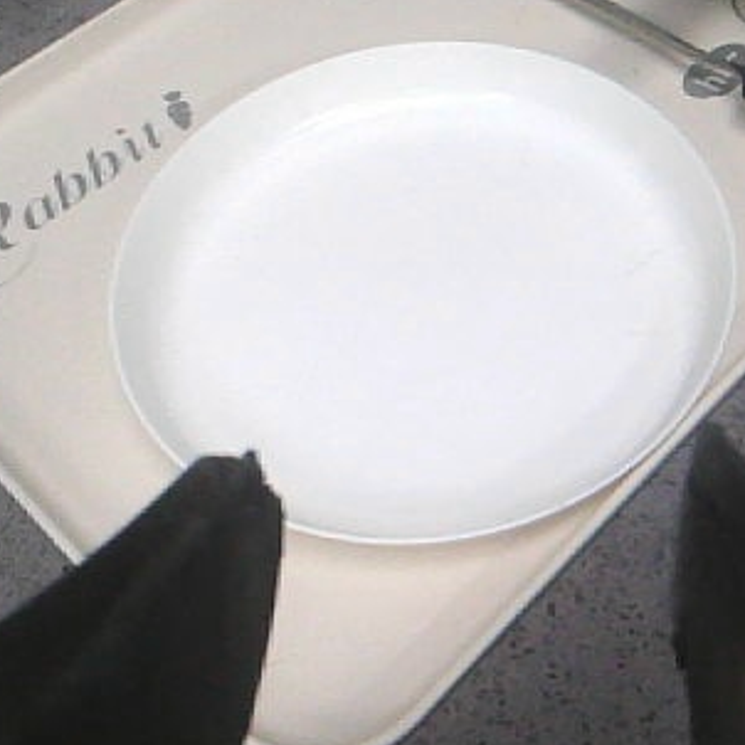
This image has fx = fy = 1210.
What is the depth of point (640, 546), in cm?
32.1
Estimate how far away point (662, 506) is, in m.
0.328
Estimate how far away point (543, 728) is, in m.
0.294
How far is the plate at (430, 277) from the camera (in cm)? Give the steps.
Real size ≈ 18.2 cm
Opposite edges: (112, 292), (733, 292)
Size in the image = 733 - 112 = 621 px
Distance = focal length * real size / size in the image = 1210 * 18.2 / 621 = 35.5 cm
